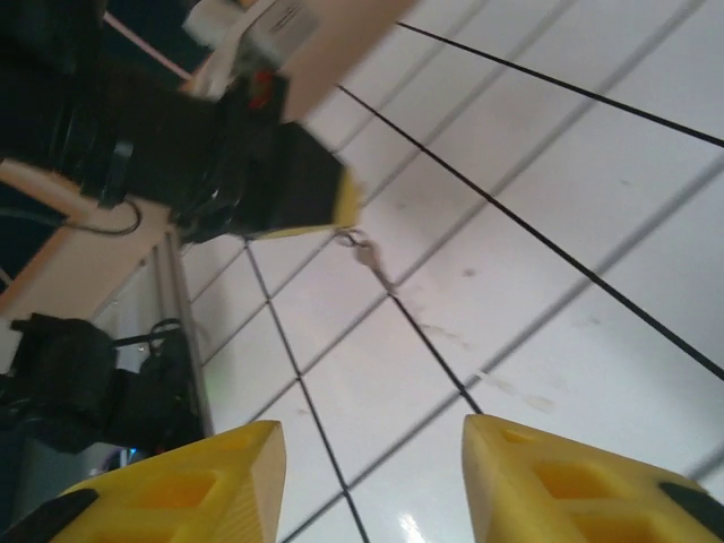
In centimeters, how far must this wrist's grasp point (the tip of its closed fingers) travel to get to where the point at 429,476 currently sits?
18.6

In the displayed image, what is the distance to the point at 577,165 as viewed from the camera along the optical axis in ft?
0.96

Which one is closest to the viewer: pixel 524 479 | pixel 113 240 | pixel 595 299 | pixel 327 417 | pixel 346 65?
pixel 524 479

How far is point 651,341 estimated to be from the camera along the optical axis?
0.728 feet

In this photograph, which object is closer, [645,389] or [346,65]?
[645,389]

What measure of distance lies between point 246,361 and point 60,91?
0.28 metres

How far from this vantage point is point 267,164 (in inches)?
8.91

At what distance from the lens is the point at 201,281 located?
52.2 cm

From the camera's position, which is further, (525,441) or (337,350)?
(337,350)

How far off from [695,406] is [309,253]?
0.31 meters

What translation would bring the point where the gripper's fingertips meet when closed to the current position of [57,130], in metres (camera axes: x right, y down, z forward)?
(-0.120, -0.091, 0.078)

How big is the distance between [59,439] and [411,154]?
36.5 cm

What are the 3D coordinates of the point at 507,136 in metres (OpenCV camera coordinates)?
(0.112, -0.107, 0.342)

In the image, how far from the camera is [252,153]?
0.19m

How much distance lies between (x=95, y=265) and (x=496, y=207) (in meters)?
0.57

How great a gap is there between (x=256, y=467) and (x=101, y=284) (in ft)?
2.25

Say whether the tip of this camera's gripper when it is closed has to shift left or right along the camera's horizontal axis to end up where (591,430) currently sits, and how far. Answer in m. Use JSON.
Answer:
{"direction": "right", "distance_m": 0.112}

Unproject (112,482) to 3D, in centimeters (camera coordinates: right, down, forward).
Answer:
(-3.8, 3.1, 6.7)

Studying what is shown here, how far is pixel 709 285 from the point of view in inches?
8.57

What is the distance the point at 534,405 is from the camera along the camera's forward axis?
241mm

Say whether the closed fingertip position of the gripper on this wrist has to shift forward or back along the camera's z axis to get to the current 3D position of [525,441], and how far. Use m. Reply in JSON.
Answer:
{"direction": "back", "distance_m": 0.018}

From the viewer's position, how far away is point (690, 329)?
0.21 meters

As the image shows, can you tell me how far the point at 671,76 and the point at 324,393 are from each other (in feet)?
1.03

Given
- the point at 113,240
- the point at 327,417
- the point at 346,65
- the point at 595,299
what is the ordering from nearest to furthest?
the point at 595,299
the point at 327,417
the point at 346,65
the point at 113,240

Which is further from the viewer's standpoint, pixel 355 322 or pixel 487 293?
pixel 355 322

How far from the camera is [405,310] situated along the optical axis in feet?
1.06

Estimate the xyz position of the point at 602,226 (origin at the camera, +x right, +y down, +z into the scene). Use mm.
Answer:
(143, -29, 264)
